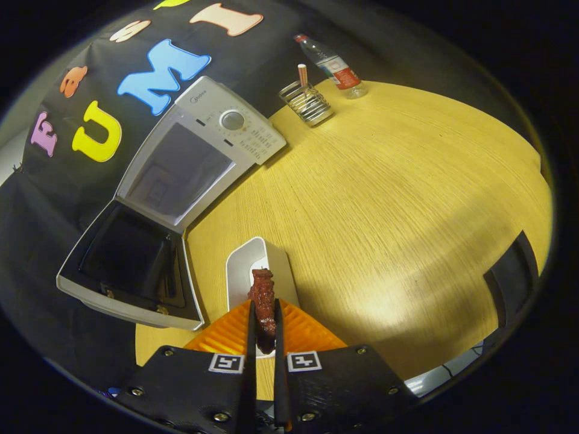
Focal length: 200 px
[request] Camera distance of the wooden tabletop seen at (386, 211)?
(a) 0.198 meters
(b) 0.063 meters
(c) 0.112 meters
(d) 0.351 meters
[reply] (a) 0.198 meters
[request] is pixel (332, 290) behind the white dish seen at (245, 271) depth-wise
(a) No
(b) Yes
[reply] (a) No
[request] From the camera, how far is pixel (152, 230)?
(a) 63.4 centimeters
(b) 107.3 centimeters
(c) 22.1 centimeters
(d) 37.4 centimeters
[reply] (d) 37.4 centimeters
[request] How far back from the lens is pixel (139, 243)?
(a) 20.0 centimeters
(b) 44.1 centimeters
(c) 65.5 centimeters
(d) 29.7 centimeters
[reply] (d) 29.7 centimeters
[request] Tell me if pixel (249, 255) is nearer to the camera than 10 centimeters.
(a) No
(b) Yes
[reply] (a) No
